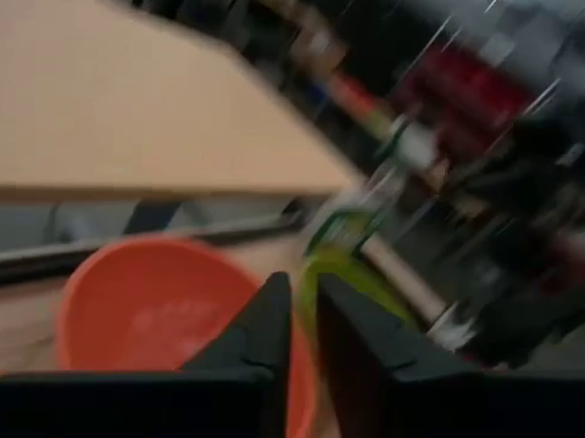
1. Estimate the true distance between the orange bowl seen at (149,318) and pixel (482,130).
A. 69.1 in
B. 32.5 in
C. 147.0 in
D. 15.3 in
C
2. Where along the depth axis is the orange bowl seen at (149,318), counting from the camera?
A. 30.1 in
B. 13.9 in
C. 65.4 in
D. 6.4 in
B
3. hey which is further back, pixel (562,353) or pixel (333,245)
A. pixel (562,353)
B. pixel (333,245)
A
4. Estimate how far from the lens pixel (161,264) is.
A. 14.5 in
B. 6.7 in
A
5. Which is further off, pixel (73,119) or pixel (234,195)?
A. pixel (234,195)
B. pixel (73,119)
A
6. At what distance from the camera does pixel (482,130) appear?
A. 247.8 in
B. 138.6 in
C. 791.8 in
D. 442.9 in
B
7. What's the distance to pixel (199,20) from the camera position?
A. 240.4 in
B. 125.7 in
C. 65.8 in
B
